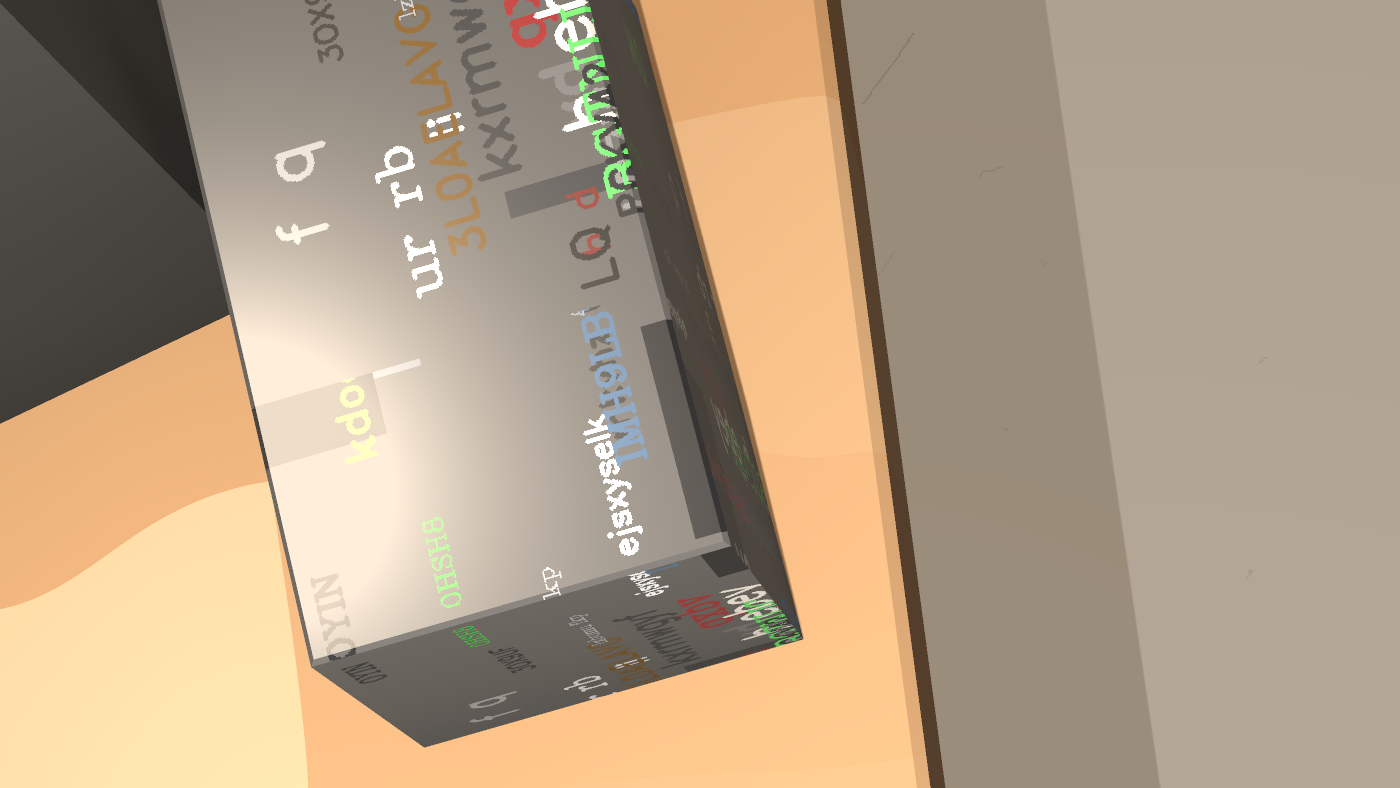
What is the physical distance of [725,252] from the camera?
0.72 meters

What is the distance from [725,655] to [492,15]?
11.4cm

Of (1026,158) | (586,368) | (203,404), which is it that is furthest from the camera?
(1026,158)

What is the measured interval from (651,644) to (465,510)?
0.173 ft

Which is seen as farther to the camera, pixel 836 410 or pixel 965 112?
pixel 965 112

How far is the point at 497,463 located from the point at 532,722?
0.262 ft

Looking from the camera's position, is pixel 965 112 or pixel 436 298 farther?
pixel 965 112

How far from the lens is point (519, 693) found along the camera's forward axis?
68.8 centimetres

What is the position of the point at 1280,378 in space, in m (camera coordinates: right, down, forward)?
(0.221, -0.006, 1.651)

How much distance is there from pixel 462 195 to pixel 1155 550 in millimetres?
1017

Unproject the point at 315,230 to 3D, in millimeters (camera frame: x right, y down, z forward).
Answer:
(-58, -25, 654)

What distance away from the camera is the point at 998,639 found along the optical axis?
164.5cm

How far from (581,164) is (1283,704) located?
1.01 metres

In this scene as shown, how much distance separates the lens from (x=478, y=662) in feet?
2.17

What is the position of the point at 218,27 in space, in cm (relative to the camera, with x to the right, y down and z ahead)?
(-7.4, -5.6, 66.5)

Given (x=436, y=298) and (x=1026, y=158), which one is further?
(x=1026, y=158)

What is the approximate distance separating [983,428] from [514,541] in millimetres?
1038

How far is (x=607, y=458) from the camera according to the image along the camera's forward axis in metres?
0.64

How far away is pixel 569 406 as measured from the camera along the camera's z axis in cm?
64.0

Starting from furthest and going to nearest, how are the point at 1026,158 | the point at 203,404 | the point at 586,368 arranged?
the point at 1026,158 → the point at 203,404 → the point at 586,368

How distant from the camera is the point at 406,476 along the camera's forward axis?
2.107 feet

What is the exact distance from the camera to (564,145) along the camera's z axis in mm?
650

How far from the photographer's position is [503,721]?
2.311ft
